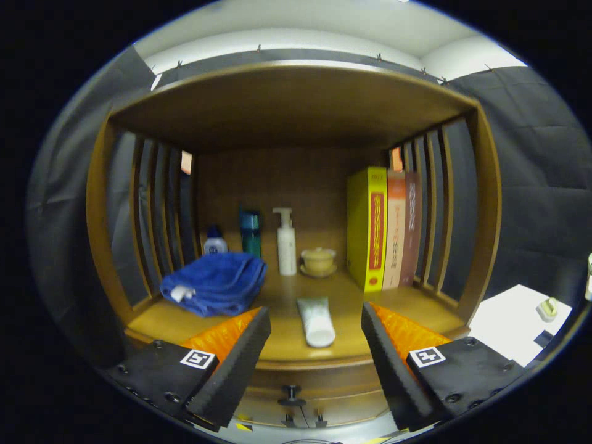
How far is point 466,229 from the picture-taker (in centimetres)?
87.9

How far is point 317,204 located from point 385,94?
373 millimetres

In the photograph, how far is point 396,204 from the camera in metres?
0.364

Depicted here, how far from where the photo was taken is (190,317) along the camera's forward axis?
0.929 ft

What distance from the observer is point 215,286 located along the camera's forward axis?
317 millimetres

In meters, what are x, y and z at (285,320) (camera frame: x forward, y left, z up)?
(0.297, 0.022, -0.187)

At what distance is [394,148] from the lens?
0.482 m

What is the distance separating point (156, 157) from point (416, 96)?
0.510 meters

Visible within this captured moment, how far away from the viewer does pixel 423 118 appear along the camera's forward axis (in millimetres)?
273

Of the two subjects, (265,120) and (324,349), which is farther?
(265,120)

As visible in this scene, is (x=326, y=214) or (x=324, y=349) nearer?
(x=324, y=349)

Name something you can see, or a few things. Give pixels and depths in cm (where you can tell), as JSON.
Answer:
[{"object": "drawer", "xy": [317, 386]}, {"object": "orange book", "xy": [395, 229], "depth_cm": 36.8}, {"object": "yellow book", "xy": [367, 229], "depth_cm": 38.1}, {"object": "blue cap", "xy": [214, 232], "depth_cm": 51.3}, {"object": "dark teal bottle", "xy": [250, 232], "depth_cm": 50.3}, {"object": "saucer", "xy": [323, 274], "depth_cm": 48.7}]

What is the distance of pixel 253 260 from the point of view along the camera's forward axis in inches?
15.62

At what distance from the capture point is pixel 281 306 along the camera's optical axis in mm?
347

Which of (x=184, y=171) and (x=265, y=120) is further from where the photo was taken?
(x=184, y=171)

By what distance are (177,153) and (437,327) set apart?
0.700 m

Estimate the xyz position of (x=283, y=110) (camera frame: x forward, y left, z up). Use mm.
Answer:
(310, 27, 228)

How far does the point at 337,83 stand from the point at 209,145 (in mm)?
382
